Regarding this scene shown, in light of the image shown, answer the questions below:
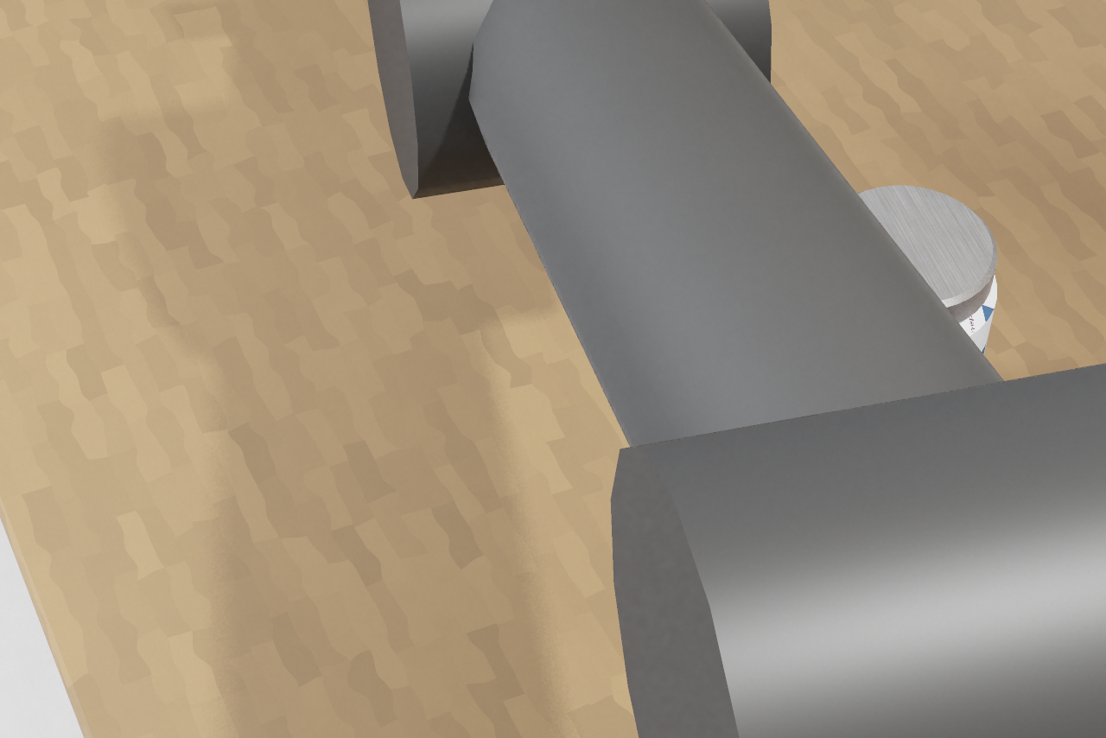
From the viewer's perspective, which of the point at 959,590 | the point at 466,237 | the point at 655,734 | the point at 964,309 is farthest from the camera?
the point at 466,237

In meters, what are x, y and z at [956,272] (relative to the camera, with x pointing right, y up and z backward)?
(0.143, 0.034, -0.744)

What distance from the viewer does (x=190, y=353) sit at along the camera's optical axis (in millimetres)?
865

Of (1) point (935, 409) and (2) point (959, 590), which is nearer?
(2) point (959, 590)

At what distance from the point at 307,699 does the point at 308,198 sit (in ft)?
0.856

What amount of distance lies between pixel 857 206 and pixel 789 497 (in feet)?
0.463

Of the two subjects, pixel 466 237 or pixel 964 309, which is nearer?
pixel 964 309

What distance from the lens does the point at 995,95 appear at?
97.4 cm

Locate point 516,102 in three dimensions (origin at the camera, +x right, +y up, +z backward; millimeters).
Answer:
(-10, 71, -560)

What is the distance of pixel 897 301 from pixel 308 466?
43.1 cm

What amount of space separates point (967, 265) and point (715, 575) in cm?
42.8

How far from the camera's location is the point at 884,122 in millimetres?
962

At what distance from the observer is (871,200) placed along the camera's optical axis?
769mm

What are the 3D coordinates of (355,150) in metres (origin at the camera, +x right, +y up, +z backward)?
(-0.089, 0.098, -0.948)

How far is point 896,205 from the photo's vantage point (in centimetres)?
76.7

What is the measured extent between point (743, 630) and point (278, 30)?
2.348ft

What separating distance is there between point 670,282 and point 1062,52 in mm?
597

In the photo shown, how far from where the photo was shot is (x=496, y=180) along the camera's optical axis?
0.645m

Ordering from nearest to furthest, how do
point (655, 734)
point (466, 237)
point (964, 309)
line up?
point (655, 734) < point (964, 309) < point (466, 237)

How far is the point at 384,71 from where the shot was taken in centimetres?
67.6

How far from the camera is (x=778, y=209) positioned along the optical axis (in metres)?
0.461

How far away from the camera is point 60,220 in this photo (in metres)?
0.917

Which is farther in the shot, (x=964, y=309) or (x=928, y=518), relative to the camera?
(x=964, y=309)
